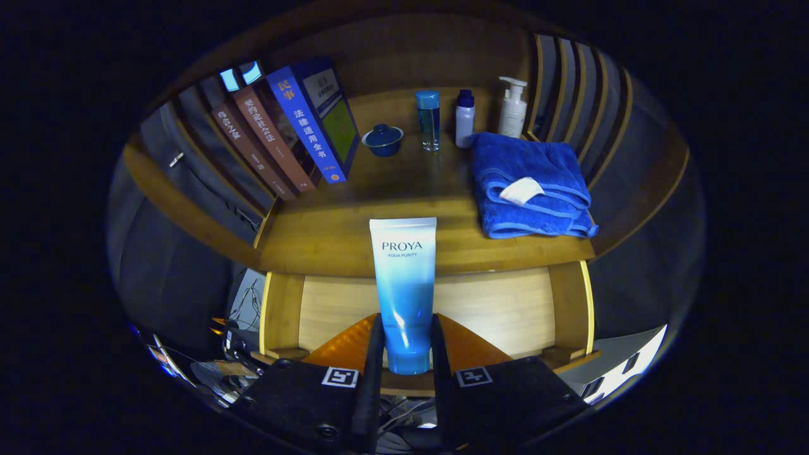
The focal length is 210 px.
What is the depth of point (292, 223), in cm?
31.3
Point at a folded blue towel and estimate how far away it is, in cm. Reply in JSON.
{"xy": [531, 183], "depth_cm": 20.7}
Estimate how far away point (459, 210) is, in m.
0.288
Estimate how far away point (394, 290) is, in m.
0.115
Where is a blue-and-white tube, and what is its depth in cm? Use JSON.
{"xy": [404, 284], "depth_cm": 11.4}
